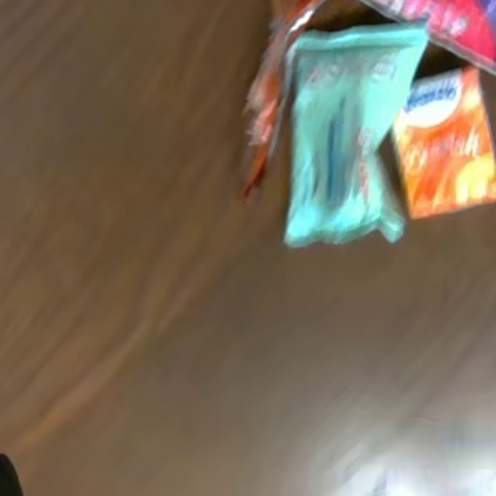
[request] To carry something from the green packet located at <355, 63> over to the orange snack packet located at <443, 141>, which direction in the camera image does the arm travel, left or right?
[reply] right
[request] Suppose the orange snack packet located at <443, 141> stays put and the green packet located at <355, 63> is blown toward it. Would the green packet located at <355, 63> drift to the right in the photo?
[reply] yes
